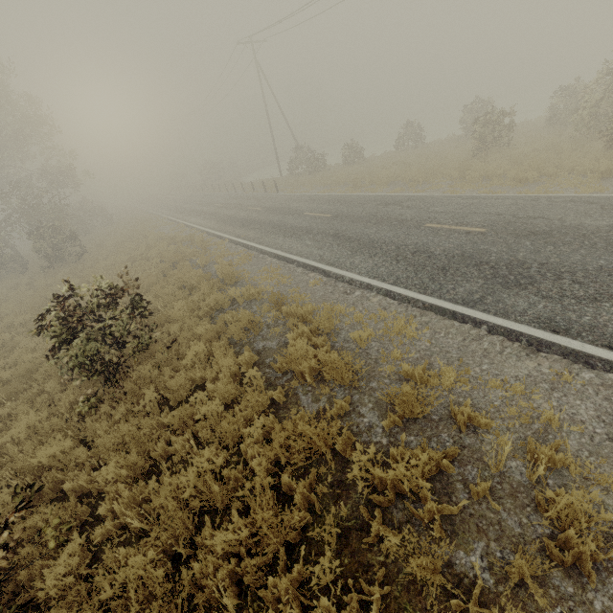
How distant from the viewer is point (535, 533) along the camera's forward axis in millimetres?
3076

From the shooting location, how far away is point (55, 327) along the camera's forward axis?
6.29 m

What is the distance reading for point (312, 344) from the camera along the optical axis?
261 inches

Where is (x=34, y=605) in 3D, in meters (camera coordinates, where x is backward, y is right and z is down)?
(-3.82, -3.38, 3.73)

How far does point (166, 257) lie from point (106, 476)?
1213 centimetres

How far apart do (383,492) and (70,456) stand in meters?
5.42

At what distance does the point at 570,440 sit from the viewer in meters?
3.73

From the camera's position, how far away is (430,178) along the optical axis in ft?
54.5

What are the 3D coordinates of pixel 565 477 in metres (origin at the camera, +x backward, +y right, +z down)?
(-3.41, 2.88, 1.90)

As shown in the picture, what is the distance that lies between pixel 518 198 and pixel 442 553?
36.8ft

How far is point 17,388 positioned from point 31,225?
2317 centimetres

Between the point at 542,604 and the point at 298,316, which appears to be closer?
the point at 542,604

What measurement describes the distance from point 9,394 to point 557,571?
1133 cm

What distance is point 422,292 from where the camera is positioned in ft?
23.0

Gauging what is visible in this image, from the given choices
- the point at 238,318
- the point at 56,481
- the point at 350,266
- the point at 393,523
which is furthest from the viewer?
the point at 350,266

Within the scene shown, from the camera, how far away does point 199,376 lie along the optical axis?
6.73 meters

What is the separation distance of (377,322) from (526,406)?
3104mm

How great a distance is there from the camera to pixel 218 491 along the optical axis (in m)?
4.21

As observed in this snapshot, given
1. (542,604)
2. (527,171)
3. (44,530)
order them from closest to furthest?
(542,604)
(44,530)
(527,171)

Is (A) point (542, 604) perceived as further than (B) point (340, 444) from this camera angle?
No

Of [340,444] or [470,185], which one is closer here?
[340,444]
